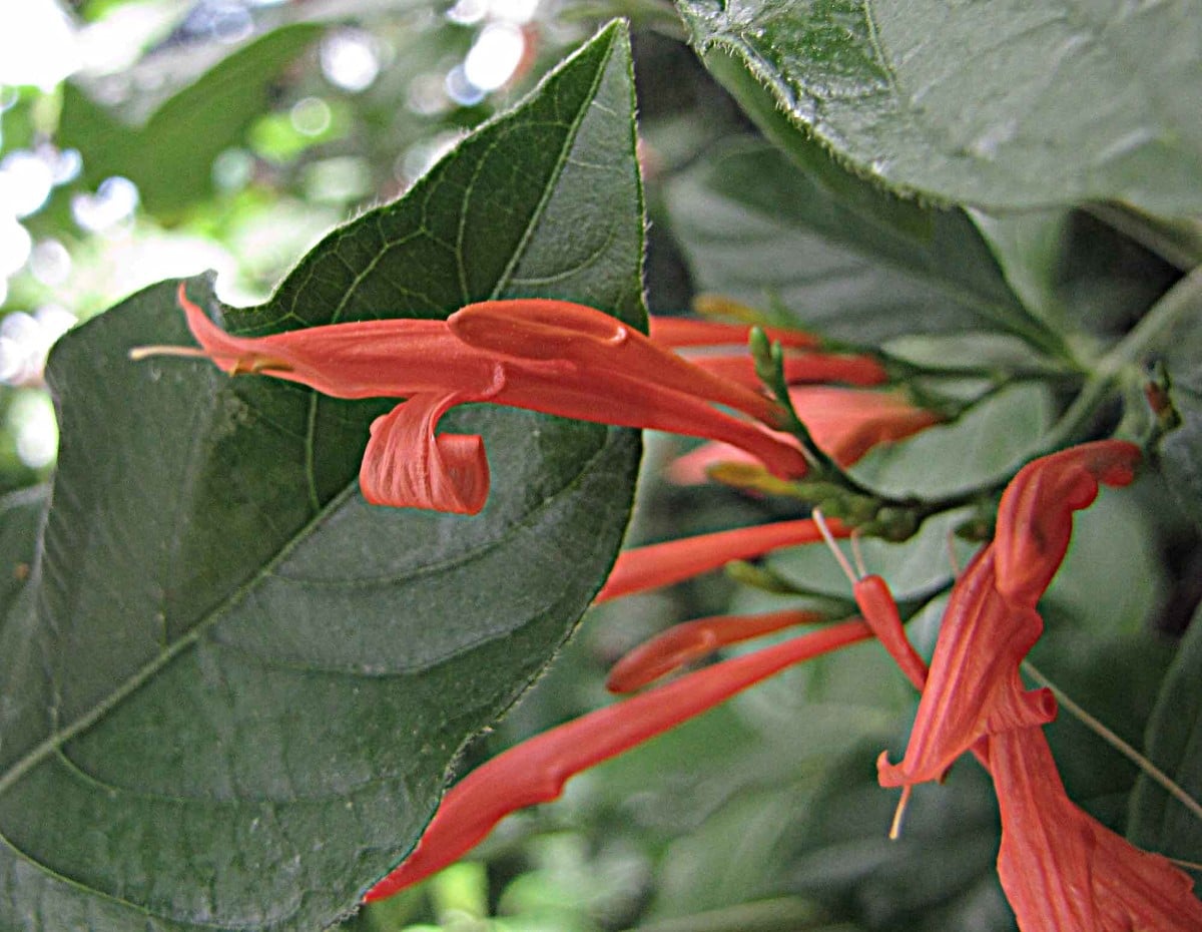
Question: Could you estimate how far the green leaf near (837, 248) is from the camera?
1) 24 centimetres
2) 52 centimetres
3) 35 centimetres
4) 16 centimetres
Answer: 4

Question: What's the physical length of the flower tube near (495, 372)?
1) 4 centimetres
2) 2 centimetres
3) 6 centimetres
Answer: 1

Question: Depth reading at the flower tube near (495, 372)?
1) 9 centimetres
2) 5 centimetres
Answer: 1

